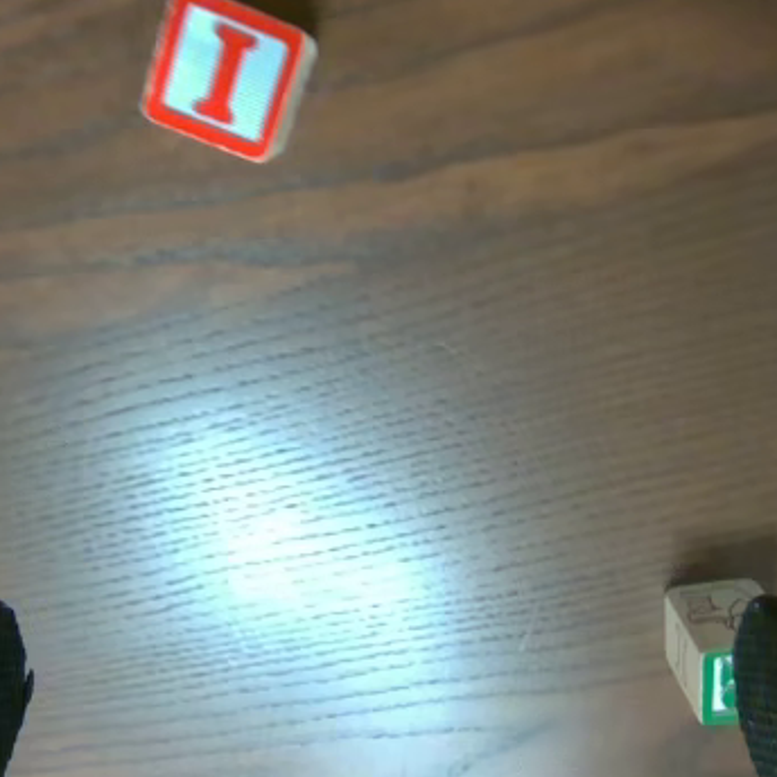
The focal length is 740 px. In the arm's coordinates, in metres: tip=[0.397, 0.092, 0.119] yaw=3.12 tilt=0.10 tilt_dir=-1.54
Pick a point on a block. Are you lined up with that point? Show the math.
Block: pixel (233, 55)
Spot straight below the gripper: (370, 365)
Error right in the image ≈ -0.031 m
Error up in the image ≈ 0.080 m
Image right, in the arm's axes = (cos(yaw), sin(yaw)) = (cos(3.12), sin(3.12)) = (-1.000, 0.022)
Image up, in the arm's axes = (-sin(yaw), cos(yaw)) = (-0.022, -1.000)
Move = error right × image right + error up × image up = -0.031 × (-1.000, 0.022) + 0.080 × (-0.022, -1.000) = (0.029, -0.081) m
Target = tip + move = (0.397, 0.092) + (0.029, -0.081) = (0.426, 0.011) m
Length of the move = √(0.029² + (-0.081)²) = 0.086 m
Lined up (within 0.02 m)? 0.086 ≥ 0.02, so no
